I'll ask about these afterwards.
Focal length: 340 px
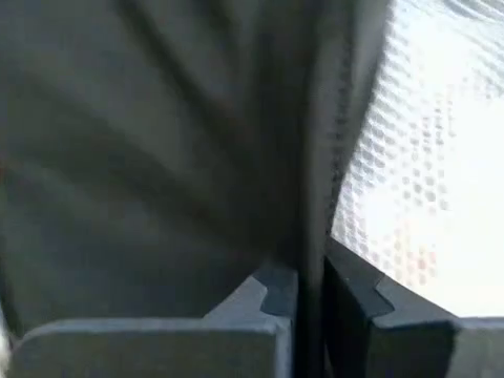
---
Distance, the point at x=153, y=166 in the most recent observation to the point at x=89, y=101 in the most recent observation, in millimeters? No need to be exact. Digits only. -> 46
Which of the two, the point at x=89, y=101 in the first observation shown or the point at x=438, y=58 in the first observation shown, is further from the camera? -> point at x=89, y=101 in the first observation shown
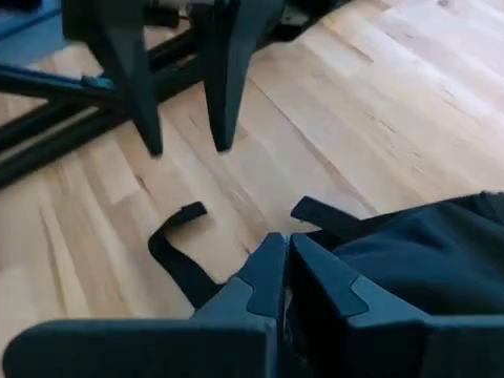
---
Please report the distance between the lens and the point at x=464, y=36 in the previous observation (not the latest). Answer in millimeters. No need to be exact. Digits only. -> 147
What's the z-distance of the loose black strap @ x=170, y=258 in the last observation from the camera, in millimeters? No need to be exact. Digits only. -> 312
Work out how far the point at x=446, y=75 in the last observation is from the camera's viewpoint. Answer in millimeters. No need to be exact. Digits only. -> 378
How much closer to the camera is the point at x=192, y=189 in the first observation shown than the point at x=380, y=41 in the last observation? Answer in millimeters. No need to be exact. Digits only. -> 256
